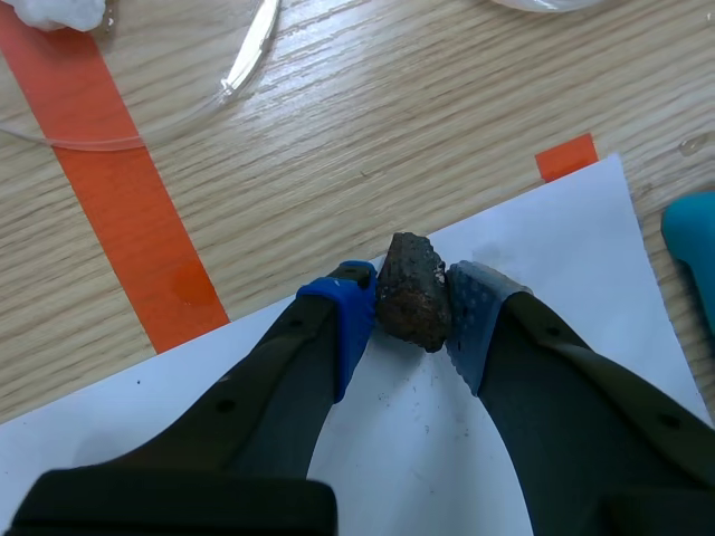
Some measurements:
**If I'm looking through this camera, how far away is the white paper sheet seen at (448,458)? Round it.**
About 5 inches from the camera.

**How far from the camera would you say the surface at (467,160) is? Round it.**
5 inches, roughly.

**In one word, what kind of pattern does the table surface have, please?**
Woodgrain

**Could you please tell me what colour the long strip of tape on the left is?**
The long strip of tape is orange-red.

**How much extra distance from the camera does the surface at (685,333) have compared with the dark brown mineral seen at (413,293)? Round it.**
1 inch behind.

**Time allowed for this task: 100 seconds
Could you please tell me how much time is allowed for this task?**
The time allowed for this task is 100 seconds.

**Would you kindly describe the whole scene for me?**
A gripper with two dark fingers is holding a small, dark, rough lump above a sheet laid on a table. Strips of tape are stuck to the table, and a clear, curved tube-like item lies near the upper left. Part of a teal object is visible at the right edge.

